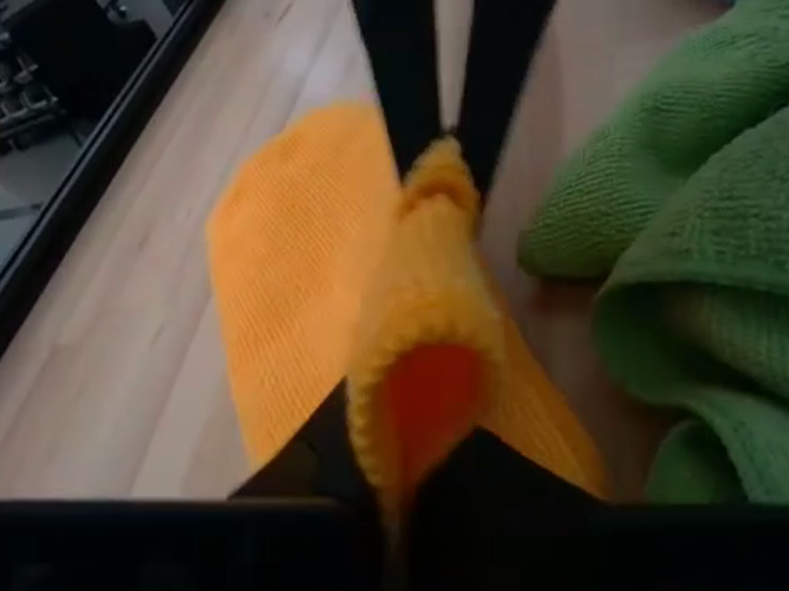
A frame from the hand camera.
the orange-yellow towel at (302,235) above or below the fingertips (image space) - above
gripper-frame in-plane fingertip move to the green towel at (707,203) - 7 cm right, 4 cm up
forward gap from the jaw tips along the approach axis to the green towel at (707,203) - 2 cm
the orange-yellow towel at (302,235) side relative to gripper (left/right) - left
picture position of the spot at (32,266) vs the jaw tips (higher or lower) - higher
